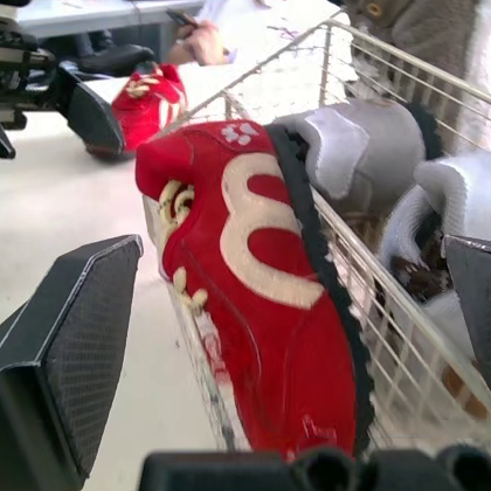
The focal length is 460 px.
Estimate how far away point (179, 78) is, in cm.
57.4
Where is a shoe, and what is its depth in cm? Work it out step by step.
Position in the image: (242, 244)
Opposite edges: (200, 315), (334, 268)
Size in pixels = sqrt((334 - 200)**2 + (315 - 268)**2) = 142 px
True size ~ 5.6 cm
Distance from the camera = focal length * true size / size in pixels = 460 * 5.6 / 142 = 18.1 cm
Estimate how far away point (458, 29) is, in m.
0.225
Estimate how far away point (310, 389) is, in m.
0.154
